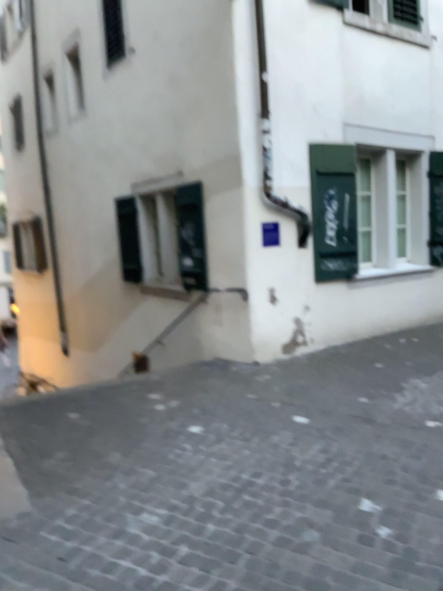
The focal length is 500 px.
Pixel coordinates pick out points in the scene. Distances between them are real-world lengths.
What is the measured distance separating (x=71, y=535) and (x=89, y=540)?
0.37 feet

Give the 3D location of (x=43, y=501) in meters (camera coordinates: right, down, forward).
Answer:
(-1.00, 1.19, 2.79)

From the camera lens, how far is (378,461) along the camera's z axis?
3.12 m

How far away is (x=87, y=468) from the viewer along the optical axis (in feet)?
10.4

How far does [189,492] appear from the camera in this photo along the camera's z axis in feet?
9.18

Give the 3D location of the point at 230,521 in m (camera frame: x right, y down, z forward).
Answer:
(0.05, 1.16, 2.48)

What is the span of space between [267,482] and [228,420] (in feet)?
3.44

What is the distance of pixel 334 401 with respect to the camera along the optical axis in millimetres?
4242

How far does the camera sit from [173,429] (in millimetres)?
3770

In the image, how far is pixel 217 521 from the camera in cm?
249

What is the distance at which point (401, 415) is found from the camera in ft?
12.8

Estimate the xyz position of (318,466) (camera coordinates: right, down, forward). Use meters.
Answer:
(0.61, 1.10, 3.06)

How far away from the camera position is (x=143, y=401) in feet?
14.9

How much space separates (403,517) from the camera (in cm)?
251
